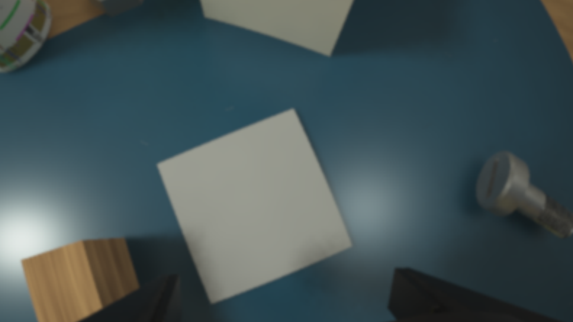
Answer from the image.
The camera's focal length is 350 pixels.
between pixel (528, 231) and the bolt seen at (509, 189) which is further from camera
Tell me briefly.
pixel (528, 231)

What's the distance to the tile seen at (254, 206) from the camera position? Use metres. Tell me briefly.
That's 0.153 m.

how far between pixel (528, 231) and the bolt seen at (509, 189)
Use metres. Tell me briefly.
~0.054 m

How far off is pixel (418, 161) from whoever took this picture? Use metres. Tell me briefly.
It's roughly 0.168 m from the lens.

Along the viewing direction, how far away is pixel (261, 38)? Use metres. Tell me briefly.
Roughly 0.172 m.

